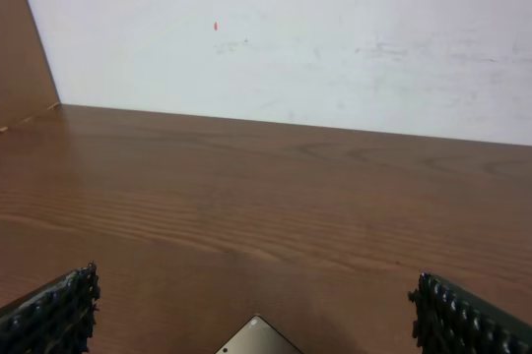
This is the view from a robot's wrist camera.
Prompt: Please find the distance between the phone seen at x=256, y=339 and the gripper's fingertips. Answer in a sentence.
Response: The phone seen at x=256, y=339 sits 17.2 cm from the gripper's fingertips.

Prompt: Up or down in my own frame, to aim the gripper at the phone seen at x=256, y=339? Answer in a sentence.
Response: In the gripper's own frame, the vertical direction toward the phone seen at x=256, y=339 is down.

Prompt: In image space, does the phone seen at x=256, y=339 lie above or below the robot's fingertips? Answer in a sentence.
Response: In the image, the phone seen at x=256, y=339 is below the robot's fingertips.

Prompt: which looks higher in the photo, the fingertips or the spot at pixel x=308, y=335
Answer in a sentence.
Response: The fingertips are higher in the photo.

